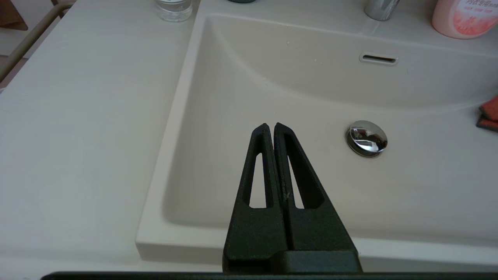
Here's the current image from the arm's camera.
(1) Please work out how wide the chrome drain plug is.
Solution: 2.7 inches
(2) Tell me which of the towel at (16, 22) and the chrome drain plug is more distant from the lens.
Solution: the towel
